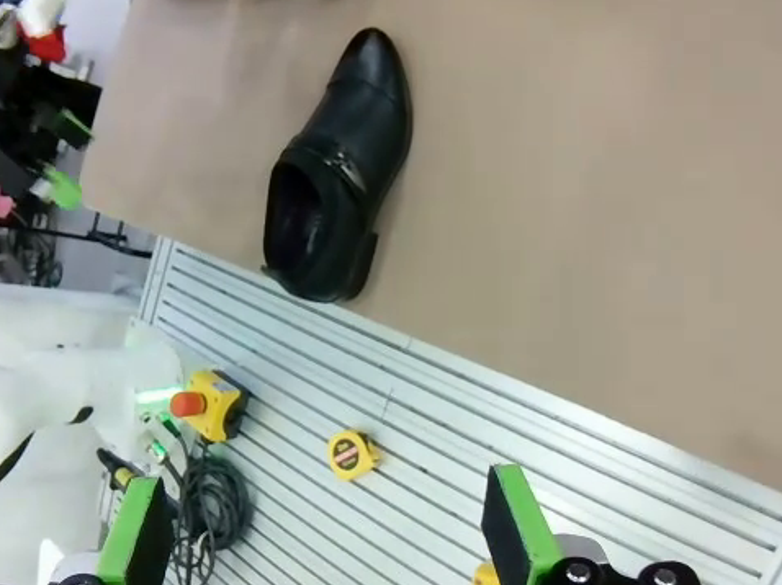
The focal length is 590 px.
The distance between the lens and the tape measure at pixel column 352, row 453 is 71.2 cm.
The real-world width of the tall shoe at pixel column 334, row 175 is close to 10.0 cm.
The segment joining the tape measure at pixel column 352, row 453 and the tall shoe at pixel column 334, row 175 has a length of 36.0 cm.
